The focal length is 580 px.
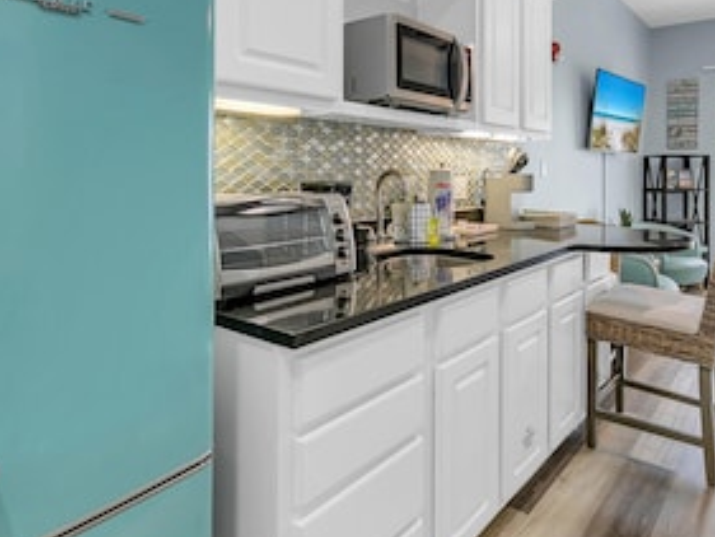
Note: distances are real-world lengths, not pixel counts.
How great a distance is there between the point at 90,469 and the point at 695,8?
5.97 metres

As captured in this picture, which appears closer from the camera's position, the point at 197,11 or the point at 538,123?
the point at 197,11

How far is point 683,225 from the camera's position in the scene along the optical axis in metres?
5.28

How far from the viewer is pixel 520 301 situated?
1996 mm

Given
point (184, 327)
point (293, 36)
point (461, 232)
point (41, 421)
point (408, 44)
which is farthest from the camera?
point (461, 232)

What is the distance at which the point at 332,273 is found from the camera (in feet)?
5.53

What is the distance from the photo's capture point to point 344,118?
2023 mm

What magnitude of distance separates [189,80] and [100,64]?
16 cm

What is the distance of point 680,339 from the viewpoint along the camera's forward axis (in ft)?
7.13

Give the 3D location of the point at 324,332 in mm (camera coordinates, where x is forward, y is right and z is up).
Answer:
(1237, -53, -115)

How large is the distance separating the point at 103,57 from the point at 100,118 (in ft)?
0.30

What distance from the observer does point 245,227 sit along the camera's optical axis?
1476 millimetres

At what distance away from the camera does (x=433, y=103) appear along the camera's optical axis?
203cm

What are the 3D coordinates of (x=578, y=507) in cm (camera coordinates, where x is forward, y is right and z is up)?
(219, 84, -85)

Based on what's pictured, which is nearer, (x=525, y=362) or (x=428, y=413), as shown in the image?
(x=428, y=413)

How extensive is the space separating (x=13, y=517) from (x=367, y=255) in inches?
50.9

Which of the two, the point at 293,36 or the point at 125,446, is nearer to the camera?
the point at 125,446

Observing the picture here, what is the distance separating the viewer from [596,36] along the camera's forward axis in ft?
14.0

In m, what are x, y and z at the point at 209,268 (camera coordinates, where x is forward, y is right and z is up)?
(1.12, -0.26, 0.01)

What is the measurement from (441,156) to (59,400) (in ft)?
6.96

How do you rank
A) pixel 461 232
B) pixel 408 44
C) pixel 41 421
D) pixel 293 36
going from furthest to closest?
pixel 461 232
pixel 408 44
pixel 293 36
pixel 41 421

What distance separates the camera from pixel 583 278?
8.14 ft

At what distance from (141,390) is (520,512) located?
163 centimetres
